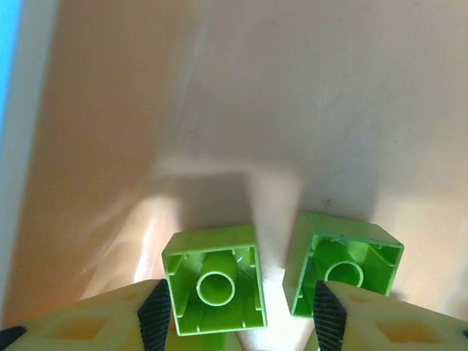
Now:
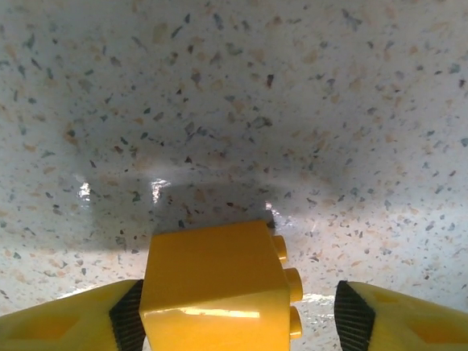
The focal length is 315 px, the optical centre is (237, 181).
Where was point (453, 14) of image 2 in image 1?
out of view
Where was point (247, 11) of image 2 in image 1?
out of view
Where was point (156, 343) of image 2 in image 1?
moved
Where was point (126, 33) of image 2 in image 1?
out of view
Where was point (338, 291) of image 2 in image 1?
on the gripper
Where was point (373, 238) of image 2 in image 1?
out of view
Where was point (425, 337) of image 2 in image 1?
on the gripper
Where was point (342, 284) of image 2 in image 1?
on the gripper
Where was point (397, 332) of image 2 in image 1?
on the gripper
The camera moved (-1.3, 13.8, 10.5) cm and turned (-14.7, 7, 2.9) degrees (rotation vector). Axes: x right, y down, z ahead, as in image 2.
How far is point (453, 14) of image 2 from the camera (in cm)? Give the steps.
Same point in image 1: out of view, so can't triangulate
Estimated depth ≈ 8.5 cm
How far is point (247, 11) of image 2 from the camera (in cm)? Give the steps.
Same point in image 1: out of view, so can't triangulate
Estimated depth ≈ 7.8 cm
